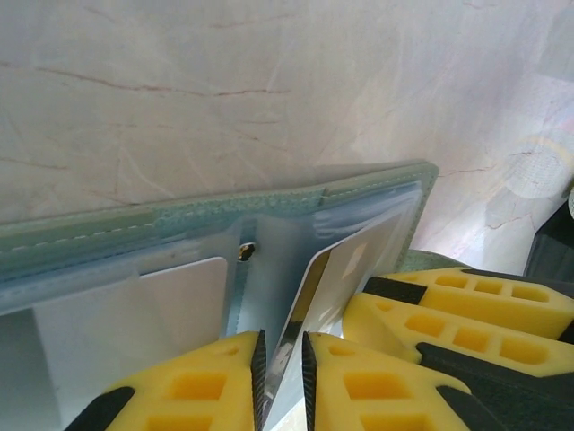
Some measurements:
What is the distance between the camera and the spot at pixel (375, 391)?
7.0 centimeters
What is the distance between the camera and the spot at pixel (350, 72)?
8.2 centimeters
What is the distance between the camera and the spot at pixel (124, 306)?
7.4 centimeters
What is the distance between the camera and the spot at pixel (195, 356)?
7.4 centimeters
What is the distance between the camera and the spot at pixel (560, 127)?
18.1 centimeters
